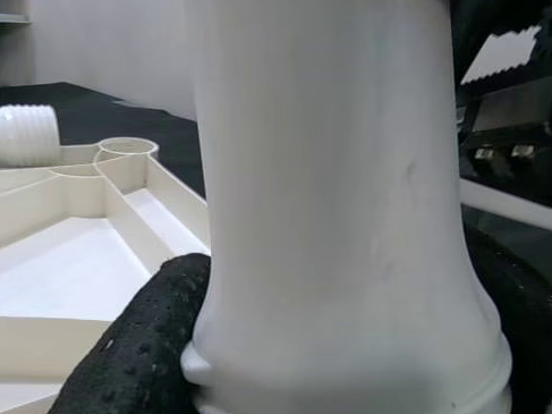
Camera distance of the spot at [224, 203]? approx. 2.4 in
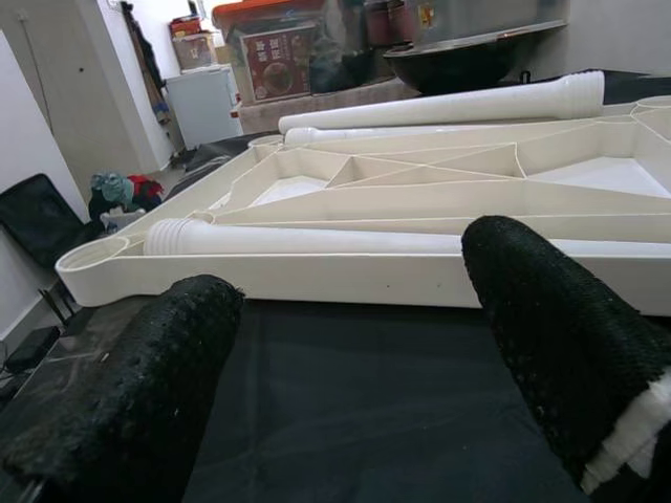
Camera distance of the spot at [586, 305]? approx. 2.6 in
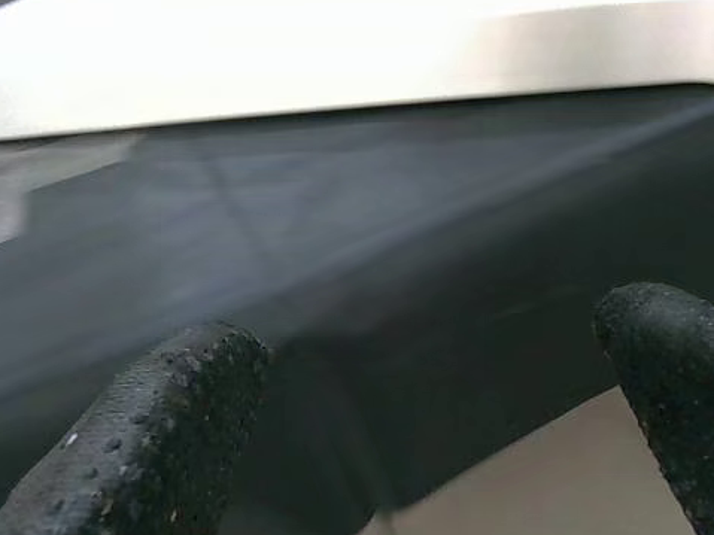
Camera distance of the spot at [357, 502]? approx. 8.9 in
